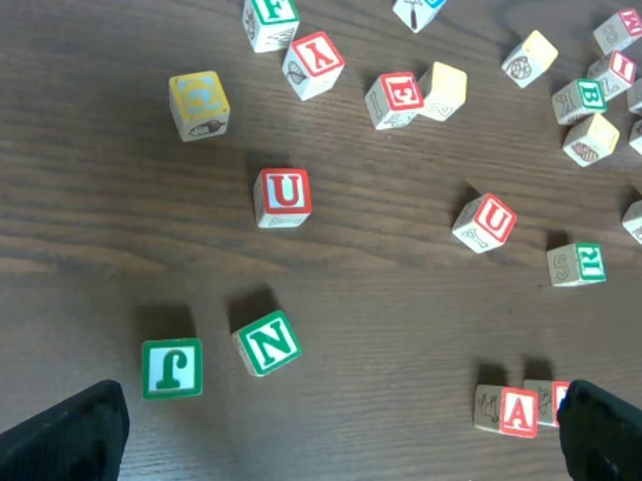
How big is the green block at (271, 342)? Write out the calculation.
Real span ≈ 3.1 cm
Edge pixels: (243, 357), (292, 332)
Span in the image = √((292 − 243)² + (357 − 332)²) = 55 px
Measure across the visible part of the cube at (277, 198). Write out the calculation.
Real span ≈ 3.6 cm
Edge pixels: (254, 198), (310, 198)
Span in the image = 310 − 254 = 56 px
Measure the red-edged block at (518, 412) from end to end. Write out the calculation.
Real span ≈ 3.1 cm
Edge pixels: (517, 435), (520, 389)
Span in the image = √((520 − 517)² + (435 − 389)²) = 46 px
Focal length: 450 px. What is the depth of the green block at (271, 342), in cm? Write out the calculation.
Distance from the camera = focal length × real span / span in the image = 450 × 3.1 / 55 = 25.4 cm
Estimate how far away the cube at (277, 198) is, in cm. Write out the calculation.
Distance from the camera = focal length × real span / span in the image = 450 × 3.6 / 56 = 28.9 cm
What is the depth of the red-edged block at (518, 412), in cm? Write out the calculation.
Distance from the camera = focal length × real span / span in the image = 450 × 3.1 / 46 = 30.3 cm
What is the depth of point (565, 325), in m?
0.368
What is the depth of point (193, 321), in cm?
27.5
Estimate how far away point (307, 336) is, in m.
0.296
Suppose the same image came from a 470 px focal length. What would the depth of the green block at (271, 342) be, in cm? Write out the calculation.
Distance from the camera = focal length × real span / span in the image = 470 × 3.1 / 55 = 26.5 cm
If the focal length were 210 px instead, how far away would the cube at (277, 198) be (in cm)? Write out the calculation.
Distance from the camera = focal length × real span / span in the image = 210 × 3.6 / 56 = 13.5 cm
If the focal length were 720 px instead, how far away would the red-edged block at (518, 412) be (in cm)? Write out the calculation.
Distance from the camera = focal length × real span / span in the image = 720 × 3.1 / 46 = 48.5 cm
